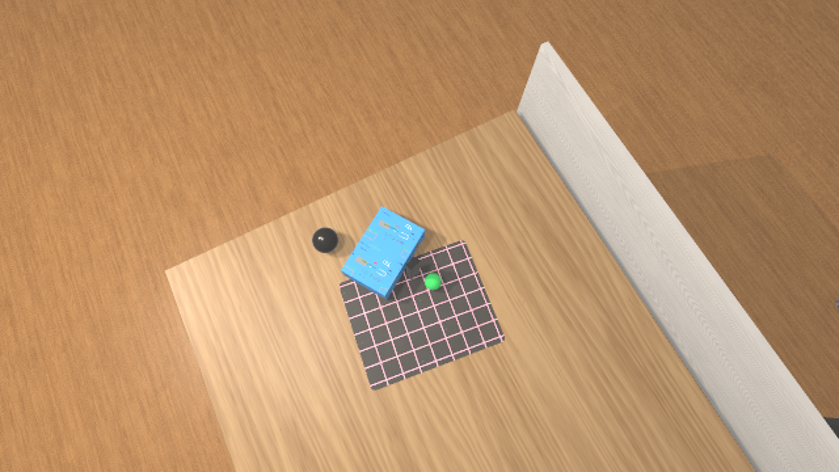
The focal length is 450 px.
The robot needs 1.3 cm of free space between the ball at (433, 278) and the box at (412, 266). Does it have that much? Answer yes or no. yes
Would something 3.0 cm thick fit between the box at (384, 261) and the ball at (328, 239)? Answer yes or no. yes
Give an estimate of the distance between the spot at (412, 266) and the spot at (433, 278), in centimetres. 8.7
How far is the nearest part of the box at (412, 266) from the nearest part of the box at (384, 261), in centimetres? 1.2
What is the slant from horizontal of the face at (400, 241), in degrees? 0
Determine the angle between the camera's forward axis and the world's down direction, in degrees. 18
